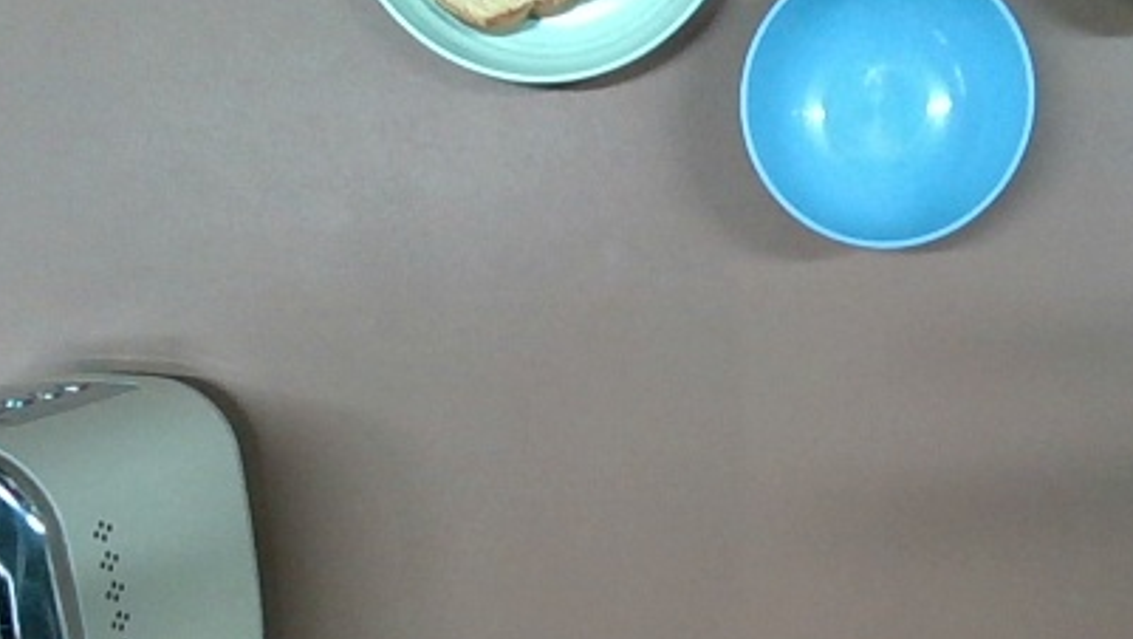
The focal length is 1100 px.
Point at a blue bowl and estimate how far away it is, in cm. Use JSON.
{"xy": [888, 89], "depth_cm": 54.8}
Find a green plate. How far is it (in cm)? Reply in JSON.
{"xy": [631, 15], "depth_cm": 55.0}
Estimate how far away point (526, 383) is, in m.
0.591
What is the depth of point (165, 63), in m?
0.565
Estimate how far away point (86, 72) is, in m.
0.566
